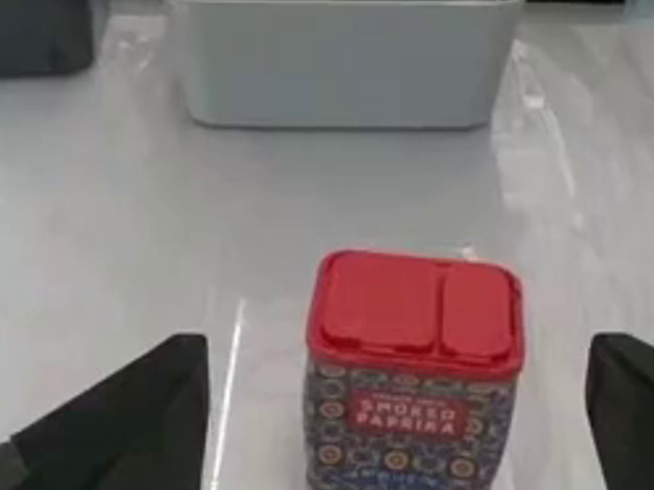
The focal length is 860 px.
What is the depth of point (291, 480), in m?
0.306
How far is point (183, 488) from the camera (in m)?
0.091
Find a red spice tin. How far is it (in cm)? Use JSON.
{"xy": [415, 383], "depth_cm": 25.2}
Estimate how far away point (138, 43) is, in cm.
55.7
